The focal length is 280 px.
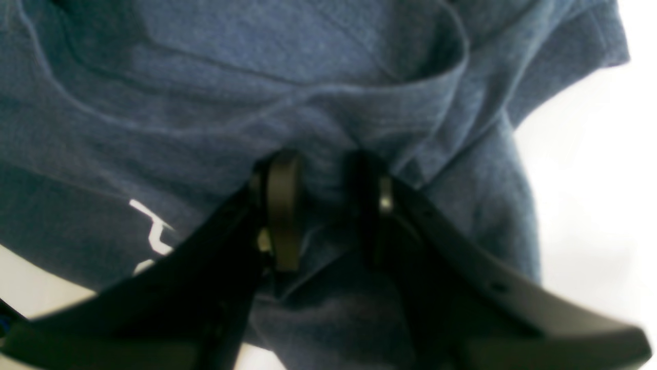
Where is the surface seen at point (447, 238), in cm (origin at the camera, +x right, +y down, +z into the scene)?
(3.0, 1.3, 7.1)

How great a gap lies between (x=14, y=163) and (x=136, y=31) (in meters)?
0.089

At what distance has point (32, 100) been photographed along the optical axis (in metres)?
0.119

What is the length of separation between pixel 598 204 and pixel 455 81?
0.262 ft

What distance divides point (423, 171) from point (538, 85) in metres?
0.051

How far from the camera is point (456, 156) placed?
0.354 feet

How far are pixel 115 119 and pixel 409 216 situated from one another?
11.7 centimetres

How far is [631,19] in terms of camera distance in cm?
10.6

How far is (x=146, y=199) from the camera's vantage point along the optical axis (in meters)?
0.122

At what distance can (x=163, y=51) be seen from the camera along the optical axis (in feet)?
0.362

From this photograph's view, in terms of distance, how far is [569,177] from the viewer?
11.4cm

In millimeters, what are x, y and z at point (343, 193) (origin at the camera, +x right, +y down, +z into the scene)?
(6, 4, 116)

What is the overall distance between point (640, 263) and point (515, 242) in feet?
0.198

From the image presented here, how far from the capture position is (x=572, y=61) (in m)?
0.099

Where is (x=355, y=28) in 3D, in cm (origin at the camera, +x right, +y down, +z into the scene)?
(1.0, -5.8, 10.3)

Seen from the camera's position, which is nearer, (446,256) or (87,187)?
(446,256)

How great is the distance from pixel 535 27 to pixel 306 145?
0.293ft

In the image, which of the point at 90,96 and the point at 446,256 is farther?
the point at 90,96

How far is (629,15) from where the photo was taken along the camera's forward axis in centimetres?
10.6

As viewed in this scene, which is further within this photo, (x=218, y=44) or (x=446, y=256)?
(x=218, y=44)

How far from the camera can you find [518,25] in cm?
9.5
